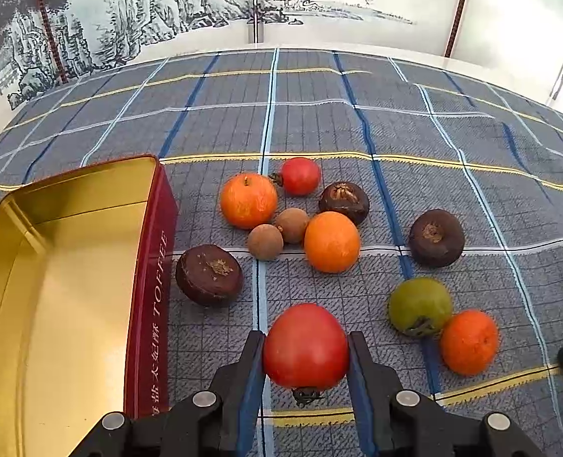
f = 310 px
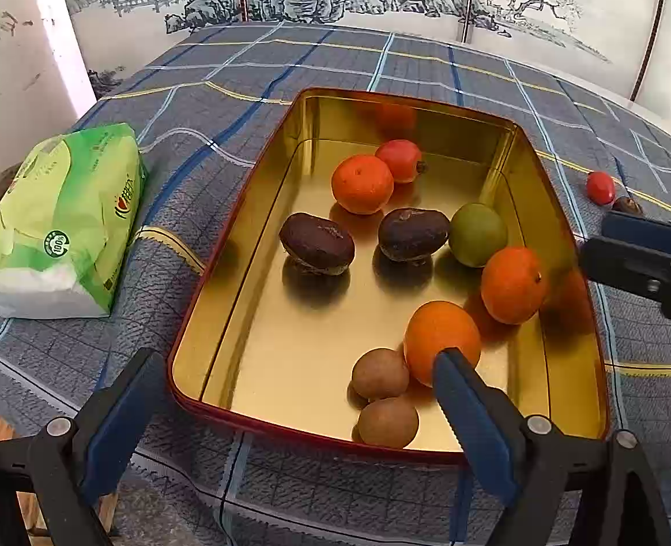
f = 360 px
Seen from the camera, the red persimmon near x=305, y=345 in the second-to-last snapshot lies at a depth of 9.5 cm.
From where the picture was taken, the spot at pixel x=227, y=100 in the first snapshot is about 36.4 cm away.
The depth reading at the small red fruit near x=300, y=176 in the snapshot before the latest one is 23.3 cm.
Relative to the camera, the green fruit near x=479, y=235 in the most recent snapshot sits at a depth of 18.8 cm.
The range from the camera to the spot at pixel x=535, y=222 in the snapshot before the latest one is 23.3 cm.
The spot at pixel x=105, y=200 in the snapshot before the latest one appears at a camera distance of 23.7 cm.
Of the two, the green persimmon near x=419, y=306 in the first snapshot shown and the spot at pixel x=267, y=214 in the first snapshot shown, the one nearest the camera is the green persimmon near x=419, y=306 in the first snapshot shown.
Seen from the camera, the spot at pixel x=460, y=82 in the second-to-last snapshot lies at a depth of 45.3 cm.
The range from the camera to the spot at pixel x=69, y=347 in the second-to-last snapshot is 16.8 cm.
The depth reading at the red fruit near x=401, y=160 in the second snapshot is 23.3 cm.
